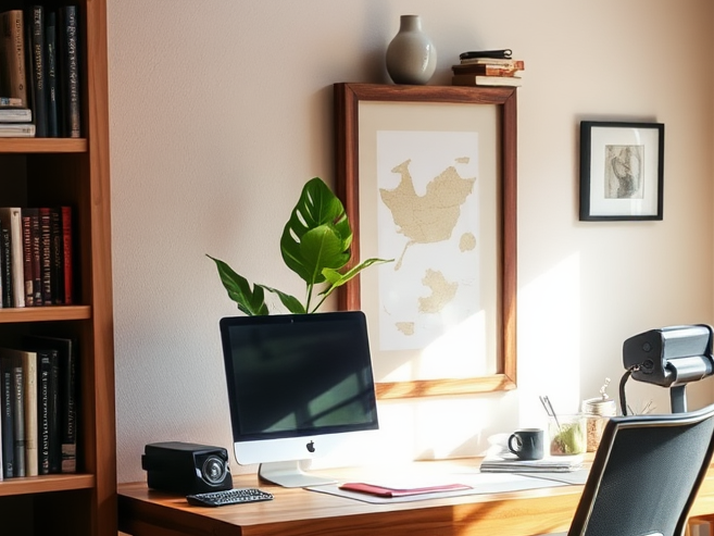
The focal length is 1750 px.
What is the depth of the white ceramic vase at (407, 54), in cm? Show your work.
Edges: (410, 14), (410, 84)
Real size ≈ 18.8 cm
Apparent size = 84 - 14 = 70 px
Depth = focal length × real size / apparent size = 1750 × 18.8 / 70 = 470.0 cm
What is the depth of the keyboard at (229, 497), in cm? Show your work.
Edges: (187, 502), (269, 493)
Real size ≈ 18.8 cm
Apparent size = √((269 - 187)² + (502 - 493)²) = 82 px
Depth = focal length × real size / apparent size = 1750 × 18.8 / 82 = 401.2 cm
